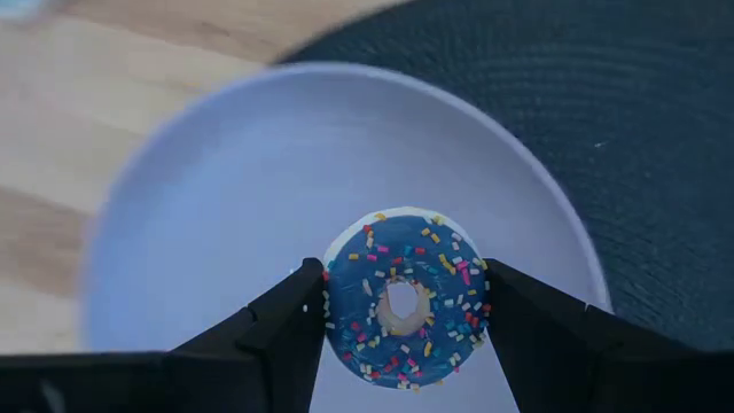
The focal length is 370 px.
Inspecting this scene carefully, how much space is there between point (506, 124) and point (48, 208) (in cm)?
21.1

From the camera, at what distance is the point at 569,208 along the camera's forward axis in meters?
0.114

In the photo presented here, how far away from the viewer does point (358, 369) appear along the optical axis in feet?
0.302

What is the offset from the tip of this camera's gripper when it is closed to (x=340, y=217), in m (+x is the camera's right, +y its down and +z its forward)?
(-0.021, -0.015, 0.034)

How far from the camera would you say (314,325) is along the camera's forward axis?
8.6cm

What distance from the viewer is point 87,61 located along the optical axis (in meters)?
0.167

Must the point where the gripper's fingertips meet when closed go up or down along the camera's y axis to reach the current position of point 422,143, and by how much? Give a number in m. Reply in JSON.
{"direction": "up", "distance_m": 0.041}

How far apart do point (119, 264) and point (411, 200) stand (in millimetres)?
118

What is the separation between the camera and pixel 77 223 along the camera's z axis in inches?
6.92

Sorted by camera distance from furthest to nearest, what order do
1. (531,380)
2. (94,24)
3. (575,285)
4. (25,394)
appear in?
1. (94,24)
2. (575,285)
3. (531,380)
4. (25,394)

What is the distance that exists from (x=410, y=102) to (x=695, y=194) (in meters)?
0.104

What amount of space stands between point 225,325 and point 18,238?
18.6 cm

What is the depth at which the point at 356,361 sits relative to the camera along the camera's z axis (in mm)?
92

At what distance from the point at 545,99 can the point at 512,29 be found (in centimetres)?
2.8

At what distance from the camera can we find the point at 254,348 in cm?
5.8

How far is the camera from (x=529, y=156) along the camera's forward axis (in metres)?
0.114

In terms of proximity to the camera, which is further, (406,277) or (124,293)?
(124,293)

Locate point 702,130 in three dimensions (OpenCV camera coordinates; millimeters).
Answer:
(114, -27, 126)

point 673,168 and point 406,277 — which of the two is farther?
point 673,168

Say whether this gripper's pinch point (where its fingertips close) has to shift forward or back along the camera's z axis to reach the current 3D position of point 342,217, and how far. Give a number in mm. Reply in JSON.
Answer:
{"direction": "forward", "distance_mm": 34}

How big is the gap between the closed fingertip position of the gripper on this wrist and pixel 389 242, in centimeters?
2.3

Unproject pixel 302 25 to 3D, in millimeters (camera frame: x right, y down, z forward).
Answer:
(-26, -73, 149)

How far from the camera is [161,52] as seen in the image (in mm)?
161

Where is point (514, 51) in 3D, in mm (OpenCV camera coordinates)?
(53, -56, 133)

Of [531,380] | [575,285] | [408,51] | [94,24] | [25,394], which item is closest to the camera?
[25,394]

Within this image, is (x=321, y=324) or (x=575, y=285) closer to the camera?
(x=321, y=324)

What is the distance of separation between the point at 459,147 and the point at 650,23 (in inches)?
3.11
